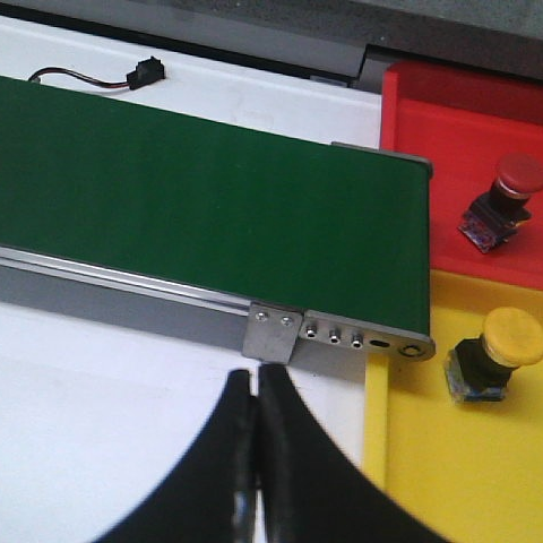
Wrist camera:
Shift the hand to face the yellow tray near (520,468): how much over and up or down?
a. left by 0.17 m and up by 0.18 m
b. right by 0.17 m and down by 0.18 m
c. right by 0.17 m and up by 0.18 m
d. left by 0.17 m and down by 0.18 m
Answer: b
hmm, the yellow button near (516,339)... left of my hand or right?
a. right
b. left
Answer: a
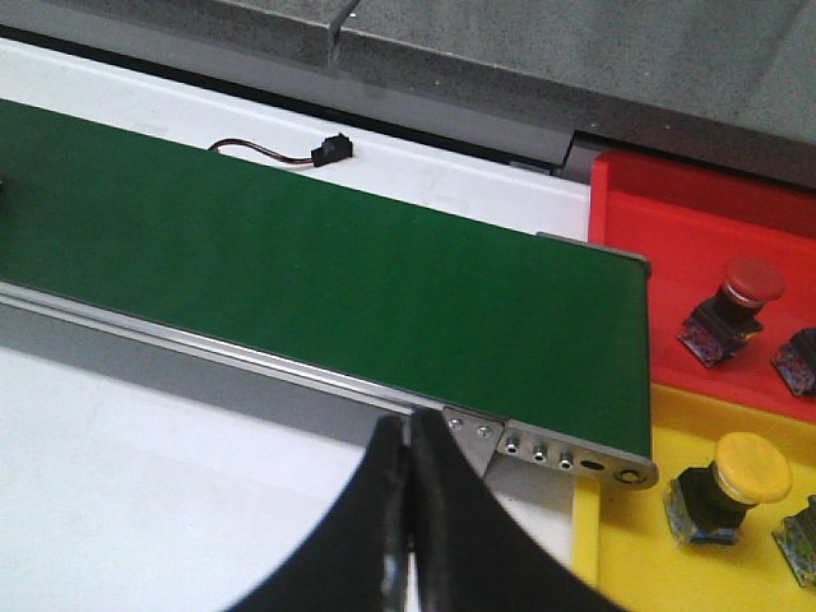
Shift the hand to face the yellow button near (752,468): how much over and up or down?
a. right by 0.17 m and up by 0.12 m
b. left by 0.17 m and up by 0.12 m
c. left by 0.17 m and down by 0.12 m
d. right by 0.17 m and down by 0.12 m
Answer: d
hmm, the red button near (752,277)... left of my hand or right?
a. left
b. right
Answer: b
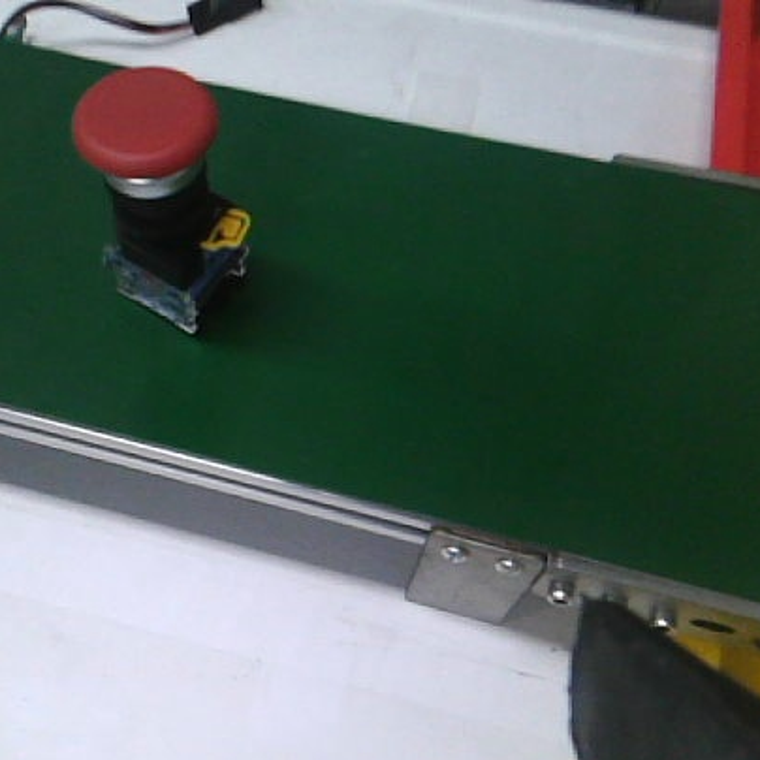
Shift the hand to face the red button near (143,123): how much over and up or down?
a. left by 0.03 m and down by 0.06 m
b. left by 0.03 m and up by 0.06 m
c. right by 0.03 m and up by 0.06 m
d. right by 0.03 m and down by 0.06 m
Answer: b
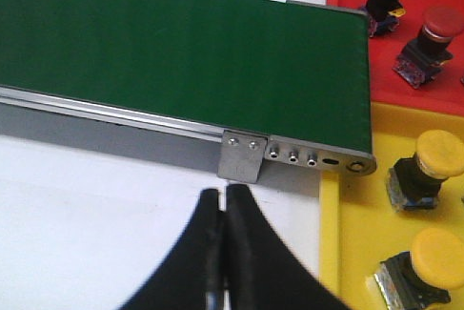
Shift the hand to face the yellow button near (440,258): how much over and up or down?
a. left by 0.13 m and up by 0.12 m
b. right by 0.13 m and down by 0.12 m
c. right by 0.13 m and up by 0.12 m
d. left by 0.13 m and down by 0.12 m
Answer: b
